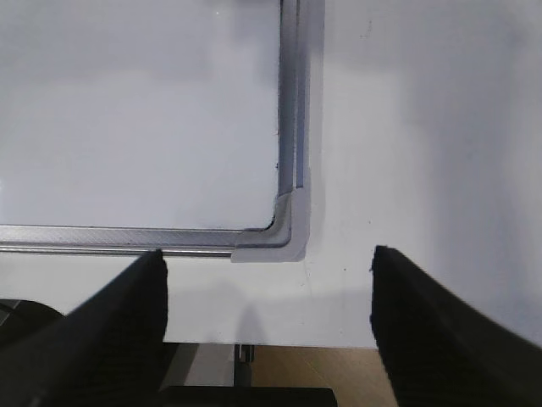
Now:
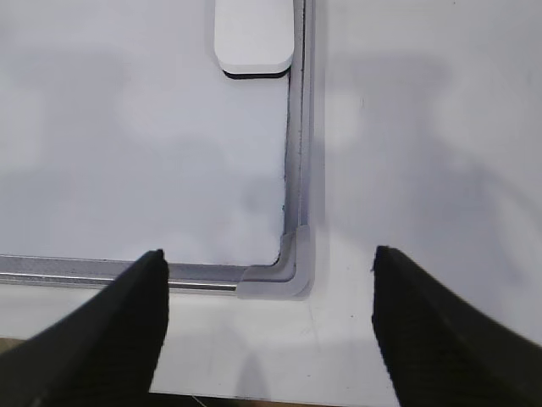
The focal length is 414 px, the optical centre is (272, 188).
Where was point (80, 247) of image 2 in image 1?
[64, 212]
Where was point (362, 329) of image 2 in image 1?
[354, 280]
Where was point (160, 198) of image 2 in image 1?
[142, 156]
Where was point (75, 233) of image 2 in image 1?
[56, 197]
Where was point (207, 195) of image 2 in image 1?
[193, 151]
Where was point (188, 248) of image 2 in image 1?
[179, 211]
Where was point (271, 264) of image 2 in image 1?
[266, 227]
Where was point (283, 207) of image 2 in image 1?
[276, 165]
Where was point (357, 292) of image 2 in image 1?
[350, 248]
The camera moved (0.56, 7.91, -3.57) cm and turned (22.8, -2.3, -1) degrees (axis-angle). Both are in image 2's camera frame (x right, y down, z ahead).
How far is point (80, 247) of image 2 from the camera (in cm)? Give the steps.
In image 1: (64, 212)
Lens distortion: small
With the camera's turn undone = (64, 212) rotated by (-22.8, 2.3, 1) degrees = (62, 384)
Shift in y = 384 - 247 = 137 px
Pixels from centre = 384 - 188 = 196 px
Depth = (focal length · move down - pixels from centre · move ahead) / shift = (414 · 7.91 - 196 · (-3.57)) / 137 = (3274.74 - (-699.72)) / 137 = 3974.46 / 137 = 29.0 cm
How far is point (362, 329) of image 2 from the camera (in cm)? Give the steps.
In image 1: (354, 280)
Lens distortion: small
With the camera's turn undone = (354, 280) rotated by (-22.8, 2.3, 1) degrees = (386, 486)
Shift in y = 486 - 329 = 157 px
Pixels from centre = 486 - 188 = 298 px
Depth = (focal length · move down - pixels from centre · move ahead) / shift = (414 · 7.91 - 298 · (-3.57)) / 157 = (3274.74 - (-1063.86)) / 157 = 4338.6 / 157 = 27.6 cm
